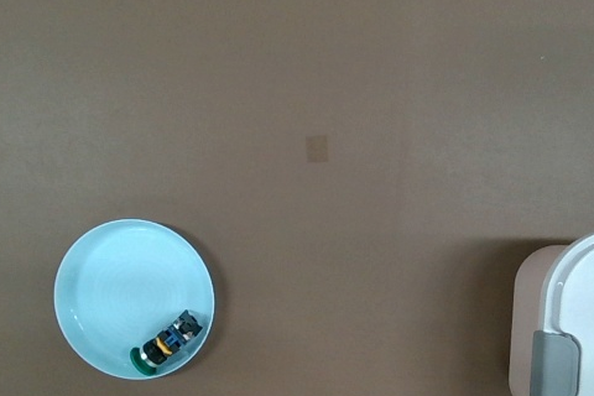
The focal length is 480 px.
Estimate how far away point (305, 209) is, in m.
0.545
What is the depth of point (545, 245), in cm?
54.1
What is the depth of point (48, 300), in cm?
56.7
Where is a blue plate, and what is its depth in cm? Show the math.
Pixel: (128, 277)
Edge pixels: (134, 219), (134, 379)
Apparent span = 379 − 219 = 160 px
Real span ≈ 18.4 cm
Distance = focal length × real span / apparent span = 480 × 18.4 / 160 = 55.2 cm
